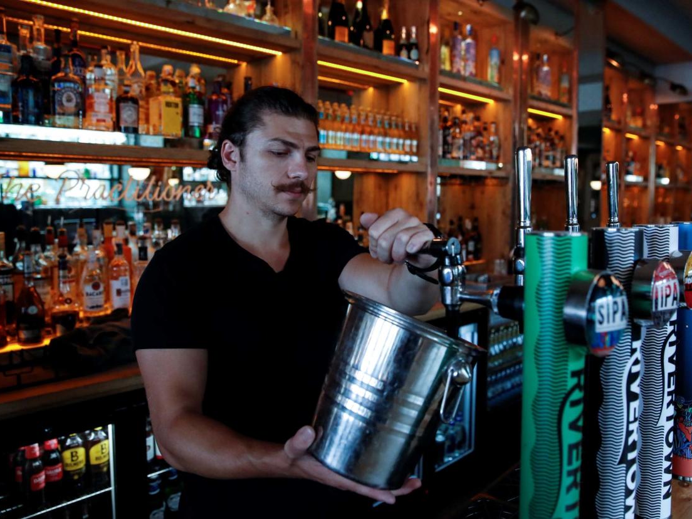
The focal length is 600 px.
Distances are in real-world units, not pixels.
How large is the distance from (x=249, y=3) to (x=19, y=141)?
1.16m

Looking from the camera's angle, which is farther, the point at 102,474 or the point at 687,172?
the point at 687,172

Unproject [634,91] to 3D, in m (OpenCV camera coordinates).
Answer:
(3.03, -1.77, 6.29)

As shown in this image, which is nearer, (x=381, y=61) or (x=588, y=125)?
(x=381, y=61)

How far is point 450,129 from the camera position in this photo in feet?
11.8

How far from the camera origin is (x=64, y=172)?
7.50 ft

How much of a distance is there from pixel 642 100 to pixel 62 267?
6.21 metres

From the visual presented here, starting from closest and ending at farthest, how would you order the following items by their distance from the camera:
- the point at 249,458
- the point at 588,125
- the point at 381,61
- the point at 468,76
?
the point at 249,458 < the point at 381,61 < the point at 468,76 < the point at 588,125

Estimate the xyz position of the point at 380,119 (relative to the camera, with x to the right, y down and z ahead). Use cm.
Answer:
(18, -73, 313)

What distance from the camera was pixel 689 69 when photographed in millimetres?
6075

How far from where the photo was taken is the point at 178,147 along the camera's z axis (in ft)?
6.89

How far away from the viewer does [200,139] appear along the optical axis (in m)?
2.15

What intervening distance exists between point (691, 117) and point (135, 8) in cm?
727

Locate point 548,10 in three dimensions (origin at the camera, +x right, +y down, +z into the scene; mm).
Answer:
(1389, -1711, 4130)

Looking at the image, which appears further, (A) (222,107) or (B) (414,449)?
(A) (222,107)

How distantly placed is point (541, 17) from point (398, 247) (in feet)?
12.5

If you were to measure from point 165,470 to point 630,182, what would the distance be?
5.27 m

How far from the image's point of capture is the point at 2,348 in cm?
186

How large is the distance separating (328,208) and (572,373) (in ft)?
9.71

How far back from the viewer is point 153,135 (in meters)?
2.09

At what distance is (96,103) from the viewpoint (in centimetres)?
199

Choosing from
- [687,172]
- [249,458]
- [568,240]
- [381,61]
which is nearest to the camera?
[568,240]

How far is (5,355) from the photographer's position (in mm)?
1730
